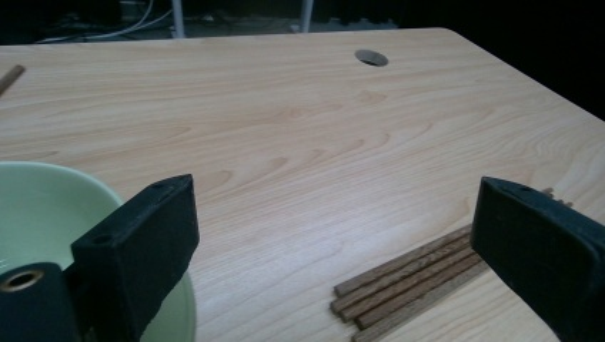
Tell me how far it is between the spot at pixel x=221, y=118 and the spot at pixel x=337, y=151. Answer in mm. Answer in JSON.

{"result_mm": 113}

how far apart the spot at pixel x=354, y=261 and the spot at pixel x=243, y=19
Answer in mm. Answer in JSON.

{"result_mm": 2029}

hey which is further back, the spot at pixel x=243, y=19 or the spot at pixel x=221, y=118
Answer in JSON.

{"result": "spot at pixel x=243, y=19"}

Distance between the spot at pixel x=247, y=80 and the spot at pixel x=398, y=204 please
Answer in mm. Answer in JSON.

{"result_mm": 211}

